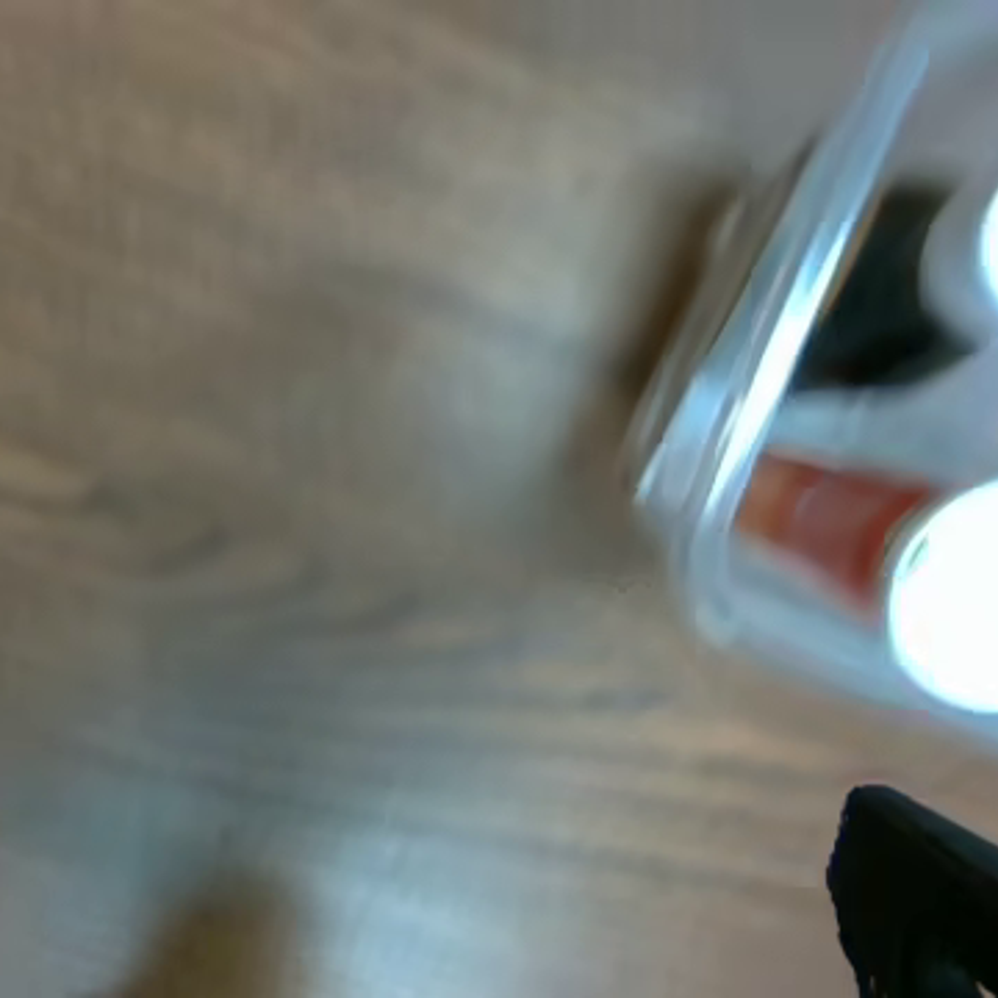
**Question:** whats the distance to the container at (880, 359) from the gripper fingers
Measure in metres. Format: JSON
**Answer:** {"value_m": 0.157}

